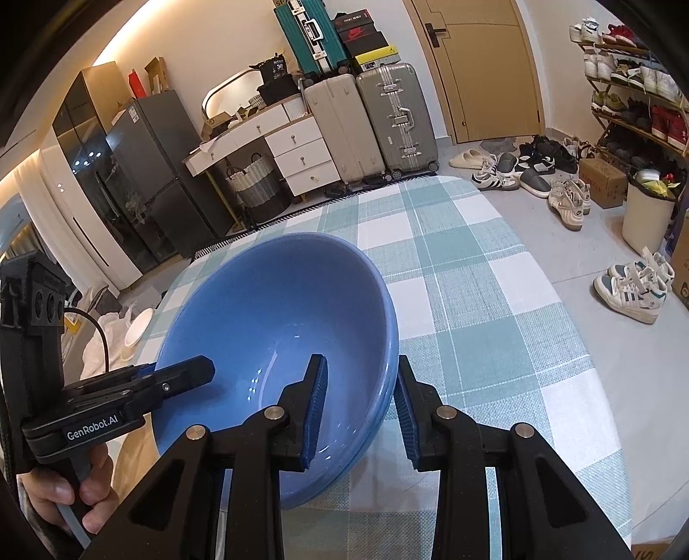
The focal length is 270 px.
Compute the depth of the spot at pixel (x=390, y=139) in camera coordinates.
5.1 feet

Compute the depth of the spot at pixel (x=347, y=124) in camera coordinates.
4.9 feet

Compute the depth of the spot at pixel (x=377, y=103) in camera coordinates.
4.5 feet

